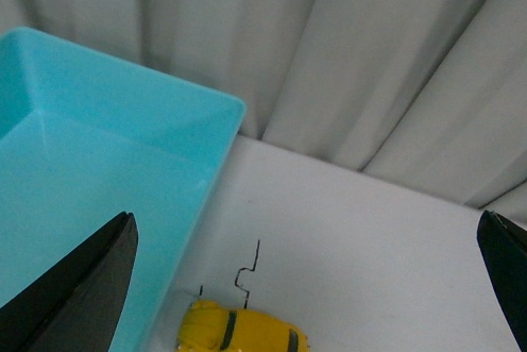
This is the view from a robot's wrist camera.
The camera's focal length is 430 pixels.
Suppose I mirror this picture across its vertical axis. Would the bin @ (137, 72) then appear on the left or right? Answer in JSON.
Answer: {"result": "right"}
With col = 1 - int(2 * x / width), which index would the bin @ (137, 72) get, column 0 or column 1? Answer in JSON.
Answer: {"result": "column 1"}
